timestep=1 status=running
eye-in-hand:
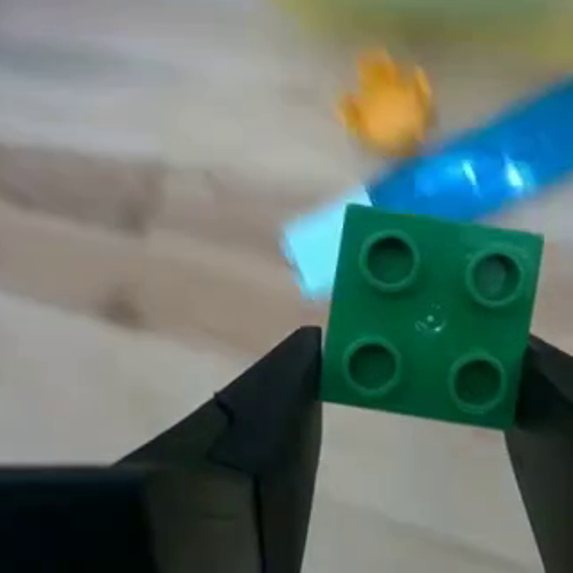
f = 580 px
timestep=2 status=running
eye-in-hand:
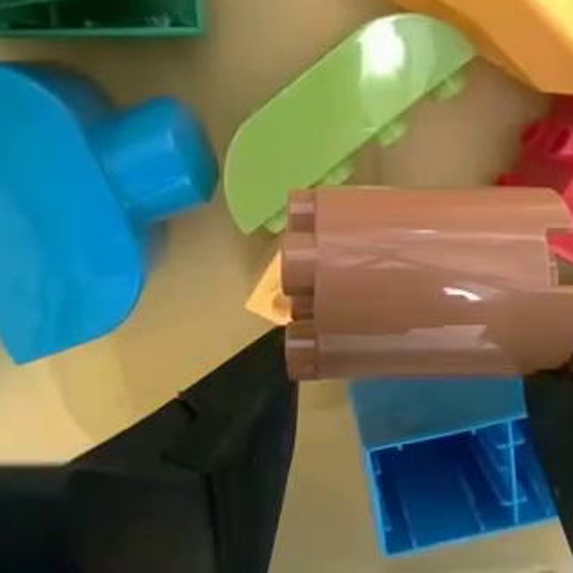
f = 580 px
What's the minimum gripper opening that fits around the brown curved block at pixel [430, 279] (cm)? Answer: 2.8
